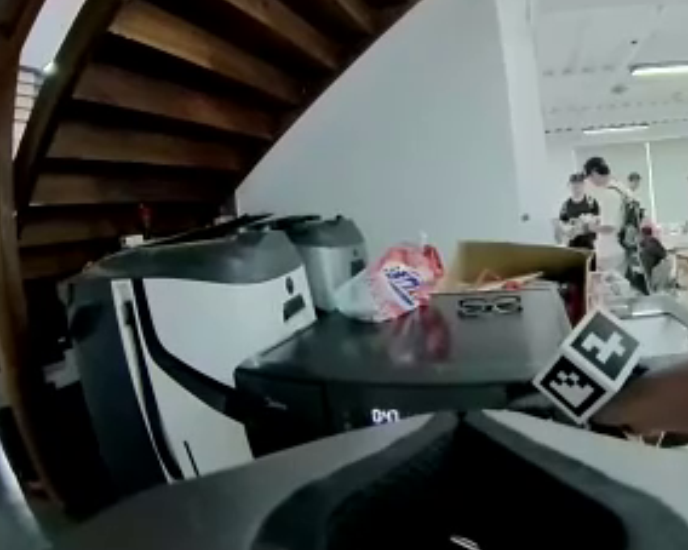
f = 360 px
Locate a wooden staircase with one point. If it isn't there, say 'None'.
[231, 30]
